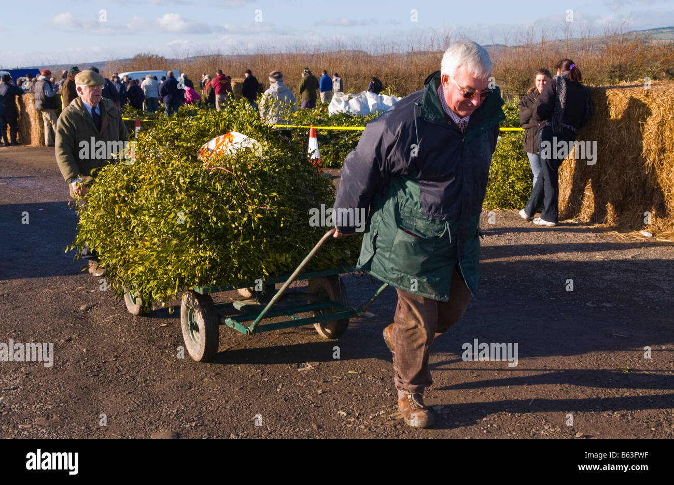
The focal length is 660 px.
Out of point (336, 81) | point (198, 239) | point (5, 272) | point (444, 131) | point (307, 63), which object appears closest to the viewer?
point (444, 131)

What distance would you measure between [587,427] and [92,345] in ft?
12.3

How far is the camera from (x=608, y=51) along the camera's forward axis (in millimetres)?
26078

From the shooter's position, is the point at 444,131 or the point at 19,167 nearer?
the point at 444,131

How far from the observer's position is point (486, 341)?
17.2 feet

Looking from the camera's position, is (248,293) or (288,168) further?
(248,293)

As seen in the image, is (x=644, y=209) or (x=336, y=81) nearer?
(x=644, y=209)

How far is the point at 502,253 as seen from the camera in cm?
772

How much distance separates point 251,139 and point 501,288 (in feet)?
9.98

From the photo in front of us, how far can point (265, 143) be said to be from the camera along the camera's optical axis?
490 centimetres

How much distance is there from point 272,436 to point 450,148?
1958mm

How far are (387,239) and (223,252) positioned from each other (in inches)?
48.7

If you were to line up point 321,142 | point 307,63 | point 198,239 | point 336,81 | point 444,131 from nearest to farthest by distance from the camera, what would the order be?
point 444,131 → point 198,239 → point 321,142 → point 336,81 → point 307,63

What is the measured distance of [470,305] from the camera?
6059 mm

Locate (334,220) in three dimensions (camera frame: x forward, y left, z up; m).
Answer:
(3.89, 0.01, 0.13)

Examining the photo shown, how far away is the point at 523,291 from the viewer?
645 centimetres

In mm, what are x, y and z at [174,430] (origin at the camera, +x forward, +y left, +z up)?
(3939, 971, -1129)

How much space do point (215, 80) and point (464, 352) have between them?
54.4 ft

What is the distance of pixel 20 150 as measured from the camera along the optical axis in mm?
18859

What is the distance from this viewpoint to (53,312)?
604 centimetres
